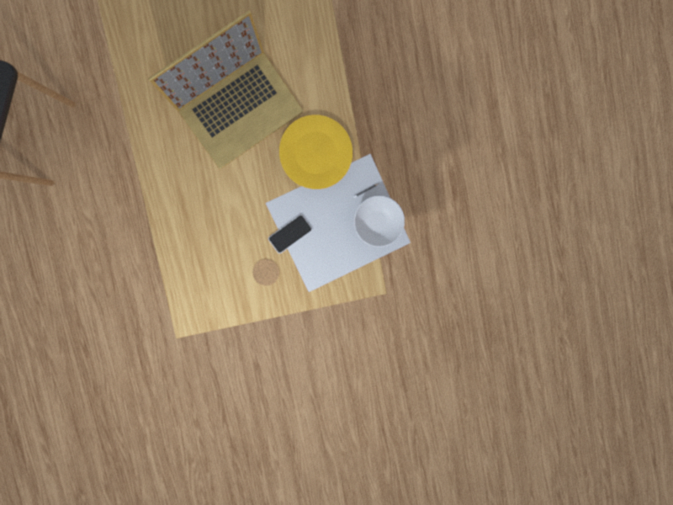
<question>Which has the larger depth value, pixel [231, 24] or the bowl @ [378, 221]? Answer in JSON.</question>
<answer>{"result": "bowl @ [378, 221]"}</answer>
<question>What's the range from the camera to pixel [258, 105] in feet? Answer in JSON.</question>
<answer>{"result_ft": 4.8}</answer>
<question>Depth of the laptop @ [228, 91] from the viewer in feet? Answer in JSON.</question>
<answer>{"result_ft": 4.7}</answer>
